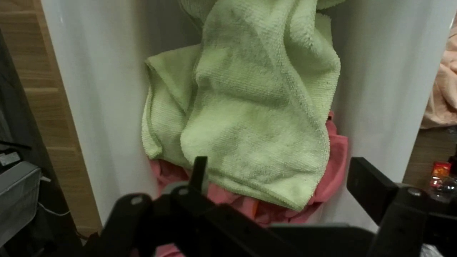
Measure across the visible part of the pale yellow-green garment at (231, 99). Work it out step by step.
Physical span ~ 19.4 cm
Opposite edges: (147, 93), (330, 106)
Apparent span = sqrt((330 - 147)**2 + (106 - 93)**2) = 183 px
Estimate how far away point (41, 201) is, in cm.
195.7
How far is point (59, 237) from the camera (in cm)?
211.7
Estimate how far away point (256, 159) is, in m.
0.27
